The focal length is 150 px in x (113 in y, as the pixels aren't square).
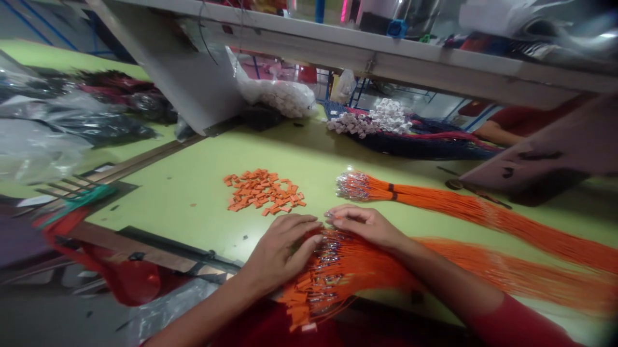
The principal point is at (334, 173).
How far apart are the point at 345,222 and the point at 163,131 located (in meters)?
0.694

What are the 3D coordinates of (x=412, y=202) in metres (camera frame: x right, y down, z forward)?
(0.202, 0.099, 0.397)

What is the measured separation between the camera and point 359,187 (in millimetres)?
391

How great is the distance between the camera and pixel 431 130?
76.9 centimetres

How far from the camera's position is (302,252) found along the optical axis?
223 millimetres

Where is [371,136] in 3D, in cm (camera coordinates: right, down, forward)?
(14.3, -19.3, 59.8)

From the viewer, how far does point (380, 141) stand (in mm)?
587

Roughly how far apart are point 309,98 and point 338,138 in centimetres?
26.3

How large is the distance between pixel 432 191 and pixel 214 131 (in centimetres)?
74.8

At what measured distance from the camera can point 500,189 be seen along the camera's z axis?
521 millimetres

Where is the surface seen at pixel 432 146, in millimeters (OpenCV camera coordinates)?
(402, -148, 632)

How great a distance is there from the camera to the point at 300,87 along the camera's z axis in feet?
1.980

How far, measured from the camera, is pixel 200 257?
266 millimetres

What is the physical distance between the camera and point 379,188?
405 mm

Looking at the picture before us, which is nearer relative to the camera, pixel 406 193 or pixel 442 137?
pixel 406 193

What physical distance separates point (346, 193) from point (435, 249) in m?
0.240

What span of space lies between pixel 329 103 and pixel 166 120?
0.667m

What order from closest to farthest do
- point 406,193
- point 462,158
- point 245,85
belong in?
point 406,193 → point 245,85 → point 462,158

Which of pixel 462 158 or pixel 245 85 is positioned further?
pixel 462 158

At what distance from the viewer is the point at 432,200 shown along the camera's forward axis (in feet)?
1.322

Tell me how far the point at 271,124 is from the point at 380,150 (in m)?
0.449

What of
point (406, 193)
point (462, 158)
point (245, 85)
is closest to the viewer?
point (406, 193)
